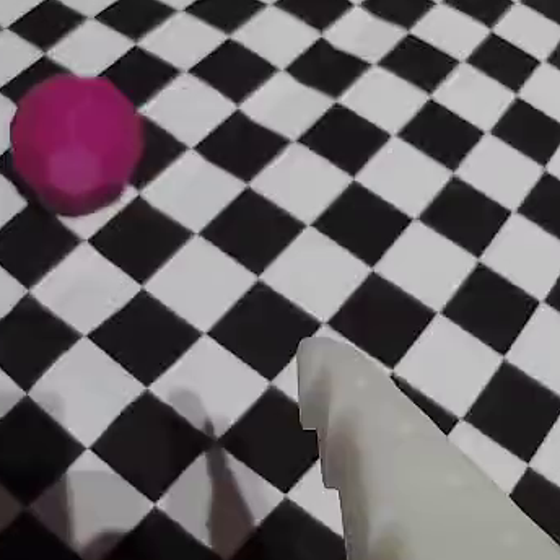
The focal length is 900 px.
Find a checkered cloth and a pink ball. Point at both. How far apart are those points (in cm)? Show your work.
Checkered cloth: at (323, 204), depth ~ 23.2 cm
Pink ball: at (75, 142), depth ~ 20.7 cm
Difference in the image plane ~ 6.2 cm
Depth difference = 23.2 - 20.7 = 2.5 cm
Total distance = sqrt(difference in the image plane**2 + depth difference**2) = sqrt(6.2**2 + 2.5**2) = 6.7 cm
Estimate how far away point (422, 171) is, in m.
0.238
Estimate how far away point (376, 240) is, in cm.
22.5
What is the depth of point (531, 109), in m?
0.253
